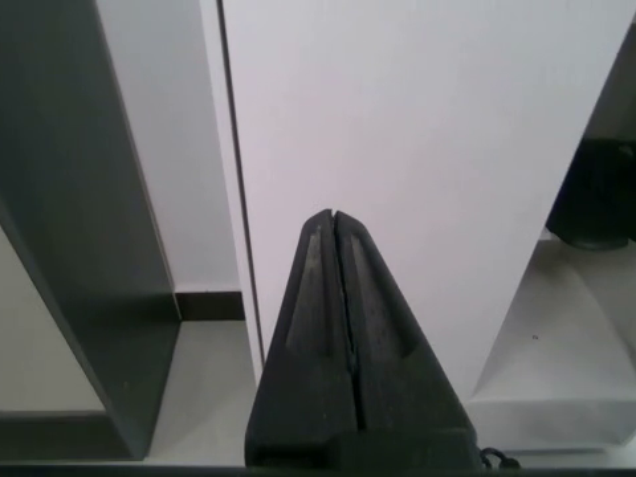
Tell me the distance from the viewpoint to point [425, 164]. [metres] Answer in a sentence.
The depth of point [425, 164] is 0.36 m.
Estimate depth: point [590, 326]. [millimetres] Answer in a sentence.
From the viewpoint of this photo, point [590, 326] is 690 mm away.
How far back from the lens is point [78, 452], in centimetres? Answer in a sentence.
The range from the camera to point [78, 452] is 66 cm.
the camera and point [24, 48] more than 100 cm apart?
no
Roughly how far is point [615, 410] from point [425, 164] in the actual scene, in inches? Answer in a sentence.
The real-world distance between point [615, 410] and point [425, 164] is approximately 20 in.
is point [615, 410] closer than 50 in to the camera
yes
